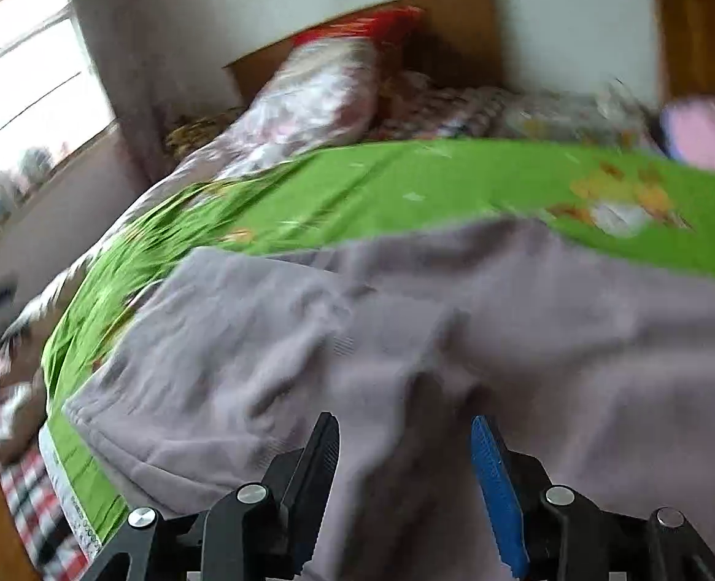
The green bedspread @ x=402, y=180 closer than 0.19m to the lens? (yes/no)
no
